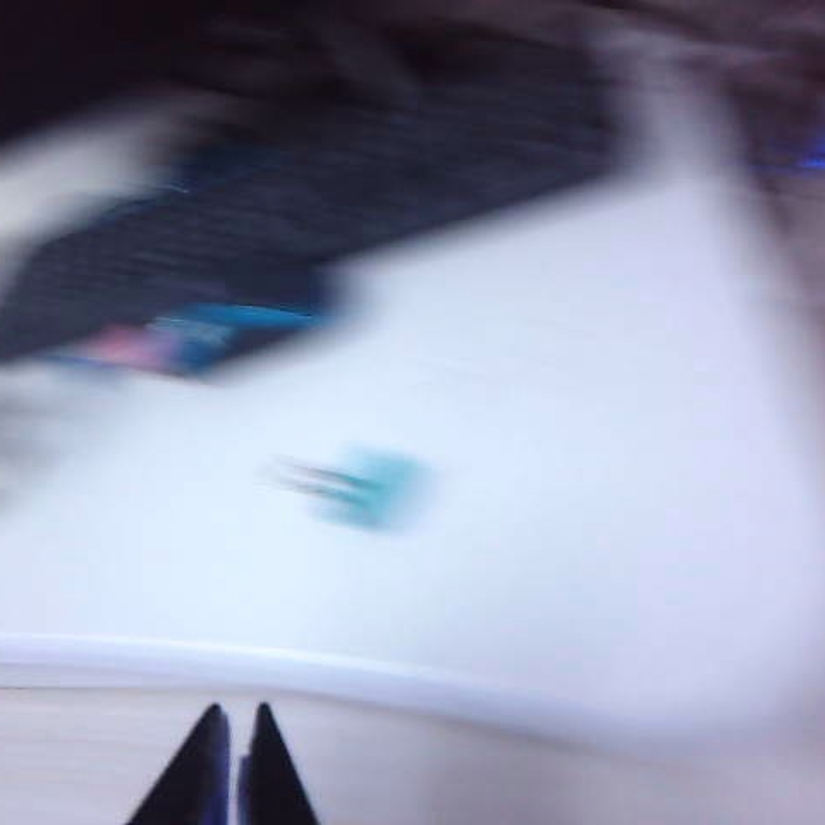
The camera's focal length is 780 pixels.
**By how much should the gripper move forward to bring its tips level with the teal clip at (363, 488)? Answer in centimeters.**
14.9 centimeters

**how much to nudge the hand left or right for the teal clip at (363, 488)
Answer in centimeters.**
2.1 centimeters right

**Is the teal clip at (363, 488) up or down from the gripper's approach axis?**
down

